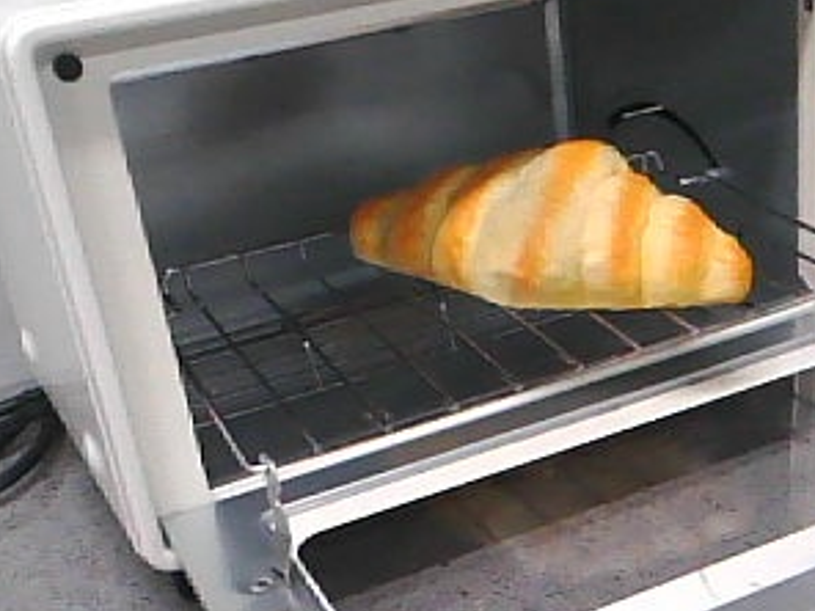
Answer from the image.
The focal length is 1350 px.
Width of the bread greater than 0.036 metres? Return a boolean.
true

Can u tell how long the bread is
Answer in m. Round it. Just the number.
0.14

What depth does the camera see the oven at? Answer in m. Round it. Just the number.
0.51

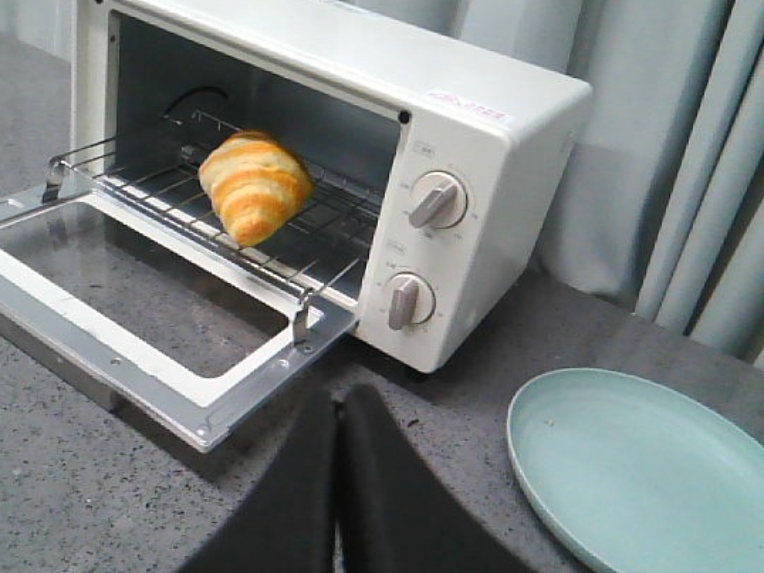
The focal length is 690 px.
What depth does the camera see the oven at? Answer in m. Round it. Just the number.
0.42

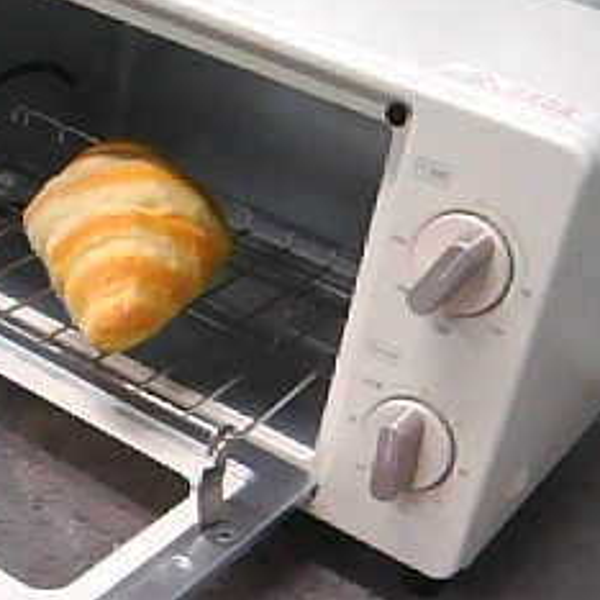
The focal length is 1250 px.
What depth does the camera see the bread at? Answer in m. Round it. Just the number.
0.49

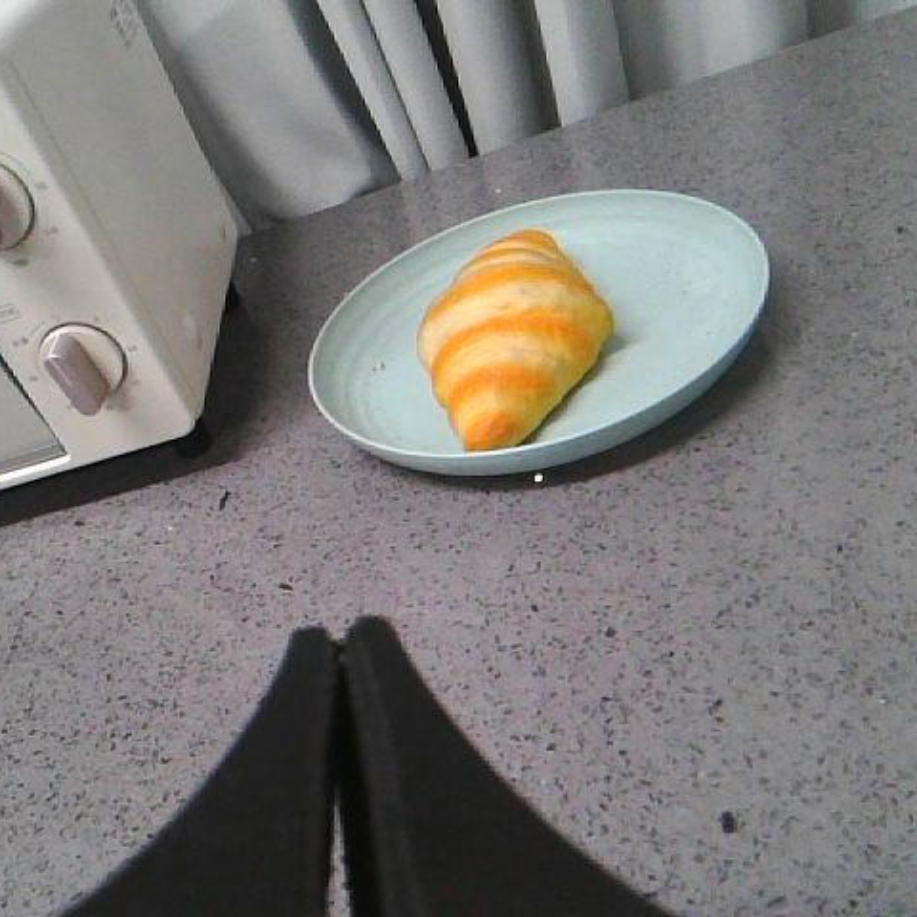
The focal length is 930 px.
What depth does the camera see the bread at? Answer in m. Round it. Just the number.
0.37

